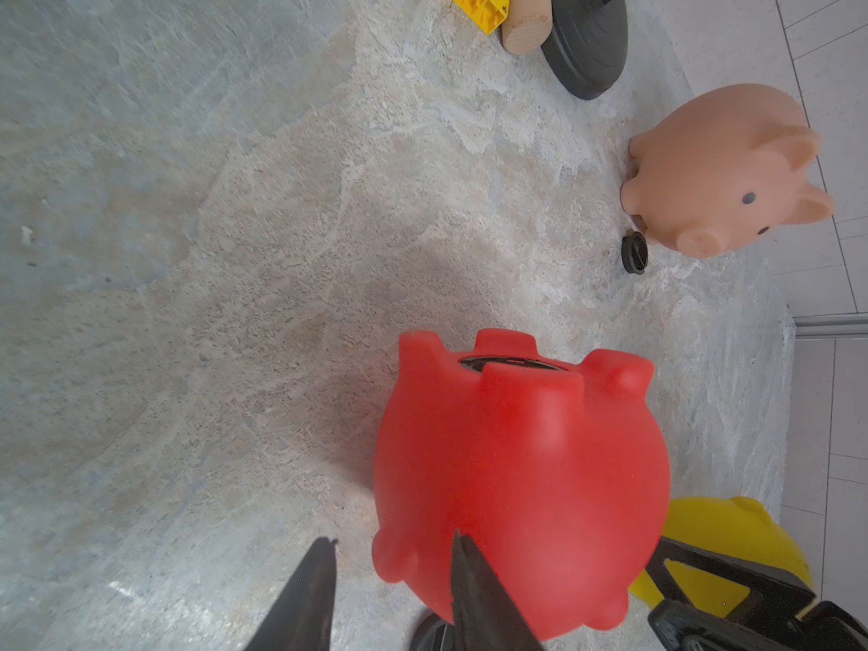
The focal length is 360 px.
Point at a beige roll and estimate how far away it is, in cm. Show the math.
Pixel: (529, 21)
Edges: (500, 27), (551, 27)
Size in the image = 551 - 500 = 51 px
True size ≈ 3.0 cm
Distance from the camera = focal length × true size / size in the image = 360 × 3.0 / 51 = 21.2 cm
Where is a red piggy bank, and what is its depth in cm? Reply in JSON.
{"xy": [522, 453], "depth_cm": 10.0}
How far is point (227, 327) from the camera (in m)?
0.139
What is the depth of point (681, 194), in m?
0.269
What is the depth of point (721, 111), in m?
0.253
